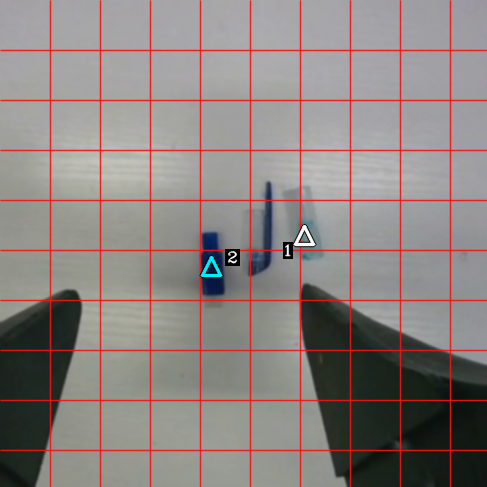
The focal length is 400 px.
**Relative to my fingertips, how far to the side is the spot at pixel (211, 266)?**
right 10 mm

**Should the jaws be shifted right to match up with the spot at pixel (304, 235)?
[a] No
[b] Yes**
[b] Yes

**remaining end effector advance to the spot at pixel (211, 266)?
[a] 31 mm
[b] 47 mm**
[b] 47 mm

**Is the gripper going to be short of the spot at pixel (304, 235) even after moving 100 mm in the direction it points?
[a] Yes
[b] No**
[b] No

